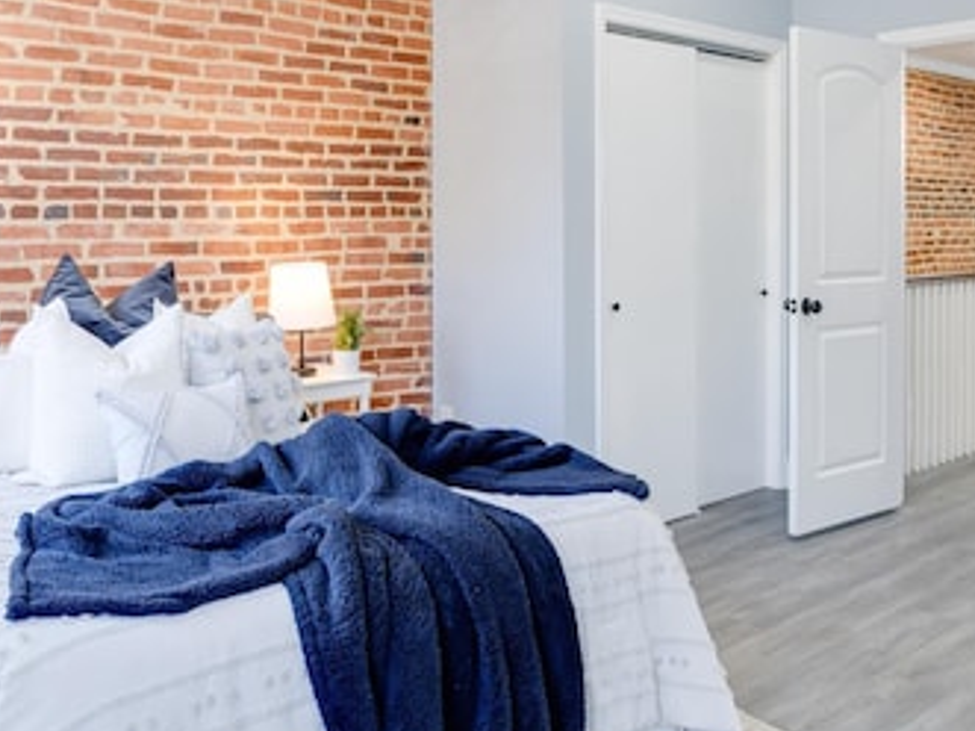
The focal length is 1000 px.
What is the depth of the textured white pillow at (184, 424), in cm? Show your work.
Endpoints: (109, 438), (248, 406)
Real size ≈ 35.7 cm
Apparent size = sqrt((248 - 109)^2 + (438 - 406)^2) = 143 px
Distance = focal length * real size / apparent size = 1000 * 35.7 / 143 = 249.7 cm
